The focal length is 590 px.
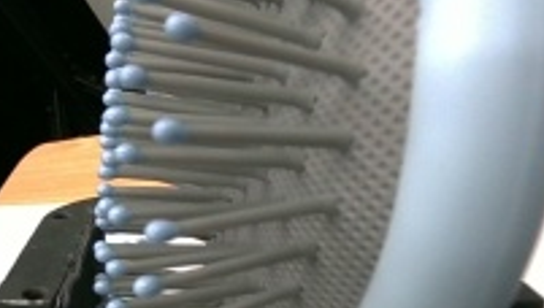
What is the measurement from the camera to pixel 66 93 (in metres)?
1.387

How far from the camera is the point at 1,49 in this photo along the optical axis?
4.477ft

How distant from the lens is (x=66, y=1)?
132.4 centimetres

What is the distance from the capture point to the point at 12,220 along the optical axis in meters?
0.438

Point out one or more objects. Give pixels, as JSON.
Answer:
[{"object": "hairbrush", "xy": [426, 195]}]

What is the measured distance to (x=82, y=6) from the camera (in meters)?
1.341

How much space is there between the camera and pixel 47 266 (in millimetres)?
79
